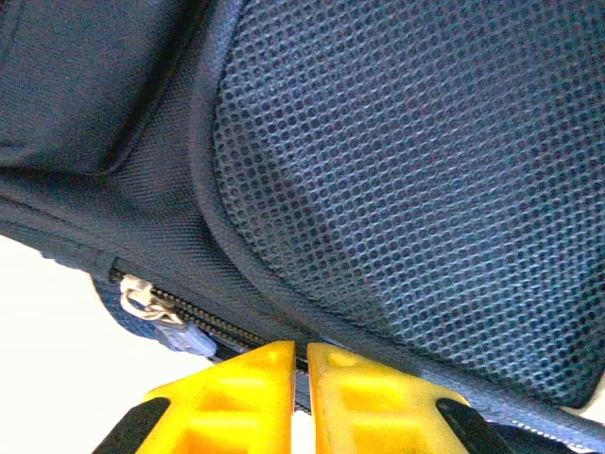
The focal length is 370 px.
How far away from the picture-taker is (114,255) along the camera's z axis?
10.5 cm

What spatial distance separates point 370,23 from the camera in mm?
77

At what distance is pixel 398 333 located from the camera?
0.084 meters

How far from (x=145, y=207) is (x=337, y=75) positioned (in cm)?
6.5

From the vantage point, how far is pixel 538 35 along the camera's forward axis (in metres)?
0.073

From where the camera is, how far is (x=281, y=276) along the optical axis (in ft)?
0.288

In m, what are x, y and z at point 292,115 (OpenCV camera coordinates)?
(-0.002, -0.024, 0.080)

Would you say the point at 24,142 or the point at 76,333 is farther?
the point at 76,333

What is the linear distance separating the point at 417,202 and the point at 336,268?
0.075ft

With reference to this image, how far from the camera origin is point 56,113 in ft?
0.320

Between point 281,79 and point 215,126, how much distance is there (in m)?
0.018

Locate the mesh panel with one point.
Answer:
(425,180)

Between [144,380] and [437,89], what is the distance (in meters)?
0.230

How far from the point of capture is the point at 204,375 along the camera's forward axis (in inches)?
2.85

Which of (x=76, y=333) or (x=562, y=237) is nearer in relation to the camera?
(x=562, y=237)

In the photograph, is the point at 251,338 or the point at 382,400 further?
the point at 251,338

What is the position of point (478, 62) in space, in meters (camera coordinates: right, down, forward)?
(0.036, -0.034, 0.075)

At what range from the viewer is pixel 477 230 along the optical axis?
3.15 inches
